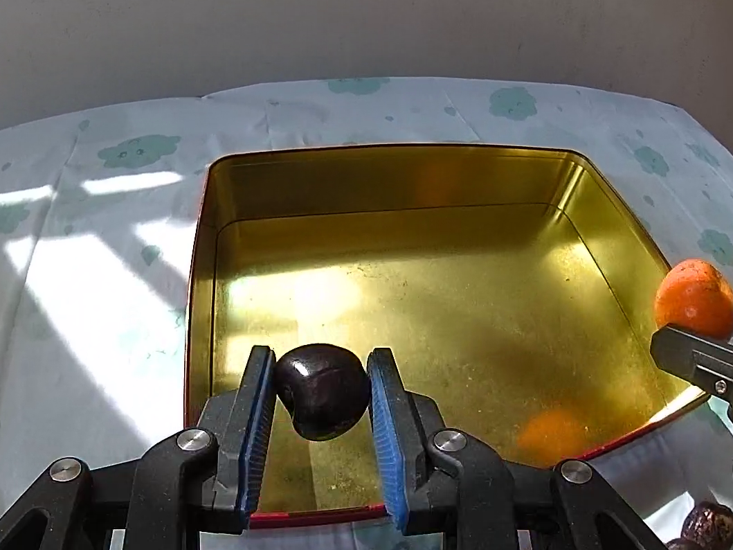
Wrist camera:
### Is the small dark round fruit seen at x=322, y=384 narrow enough to fit in a gripper that opens to 0.5 inches?
No.

### Quick one: is the gold tin tray seen at x=507, y=277 farther from the lens than the small dark round fruit seen at x=322, y=384, or closer?
Farther.

### Toward the gold tin tray seen at x=507, y=277: must the small dark round fruit seen at x=322, y=384 shift left or right in the frame?
Right.

### On screen, must the small dark round fruit seen at x=322, y=384 move down or up to reach the gold tin tray seen at x=507, y=277?
Up.

